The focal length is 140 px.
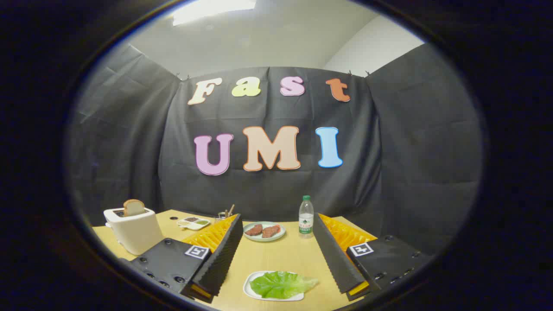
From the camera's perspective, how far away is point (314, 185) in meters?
0.89

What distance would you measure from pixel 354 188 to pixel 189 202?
119.0cm

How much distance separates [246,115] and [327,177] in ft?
2.45

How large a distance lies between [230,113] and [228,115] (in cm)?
2.3

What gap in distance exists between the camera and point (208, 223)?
64.4cm

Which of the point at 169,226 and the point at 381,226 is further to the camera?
the point at 381,226

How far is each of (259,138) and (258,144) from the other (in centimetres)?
4.8

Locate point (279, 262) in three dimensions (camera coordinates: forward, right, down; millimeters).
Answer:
(352, -1, 386)

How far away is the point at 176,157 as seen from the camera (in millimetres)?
886

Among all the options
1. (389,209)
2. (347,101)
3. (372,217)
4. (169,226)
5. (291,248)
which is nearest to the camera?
(291,248)

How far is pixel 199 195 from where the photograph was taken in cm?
86.8

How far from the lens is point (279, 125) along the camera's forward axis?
948 millimetres

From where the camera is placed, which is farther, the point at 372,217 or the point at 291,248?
the point at 372,217

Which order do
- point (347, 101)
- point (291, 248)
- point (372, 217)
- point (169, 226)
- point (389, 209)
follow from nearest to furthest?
point (291, 248), point (169, 226), point (389, 209), point (372, 217), point (347, 101)

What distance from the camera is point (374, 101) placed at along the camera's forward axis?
94.2 cm

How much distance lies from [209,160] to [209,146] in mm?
122

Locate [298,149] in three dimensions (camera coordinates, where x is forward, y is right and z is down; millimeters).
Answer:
(927, 120, -86)

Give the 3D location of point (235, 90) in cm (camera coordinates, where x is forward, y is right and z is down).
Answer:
(99.1, -36.8, -65.9)

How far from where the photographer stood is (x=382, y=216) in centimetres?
81.2

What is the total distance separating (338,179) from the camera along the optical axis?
2.877 ft

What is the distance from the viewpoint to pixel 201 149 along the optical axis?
0.92m

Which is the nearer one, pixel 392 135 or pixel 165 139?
pixel 392 135

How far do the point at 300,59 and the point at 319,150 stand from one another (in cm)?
220.3
